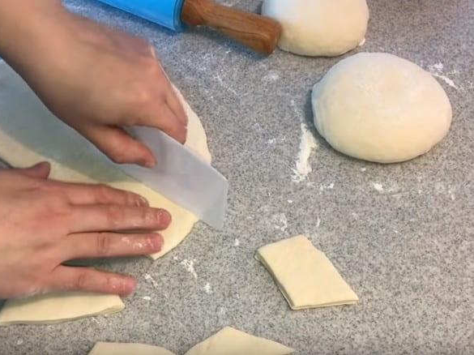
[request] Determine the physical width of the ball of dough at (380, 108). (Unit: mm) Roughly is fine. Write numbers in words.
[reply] One hundred sixteen millimetres
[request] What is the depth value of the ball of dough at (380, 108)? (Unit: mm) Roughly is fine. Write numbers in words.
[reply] Seven hundred ninety-four millimetres
